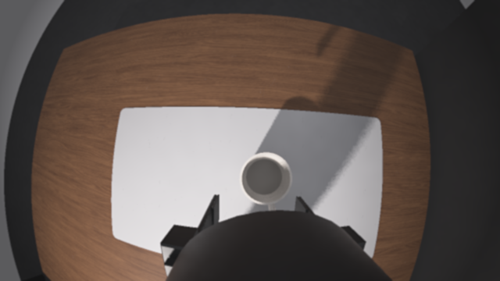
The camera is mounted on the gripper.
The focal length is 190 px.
If the gripper were to line up with the mug, would it shift left or right?
right
I'd like the distance from the camera to the mug. (in m) Digits only.
0.359
which closer to fingertip, pixel <132, 192> or pixel <321, 188>
pixel <321, 188>
Estimate the left/right move needed to align the gripper with pixel <191, 206>. (in m) Digits only. Positive means left.
0.124
How deep is pixel <191, 206> relative to the fingertips, in the gripper's pointing direction? (in m) Digits only.
0.207
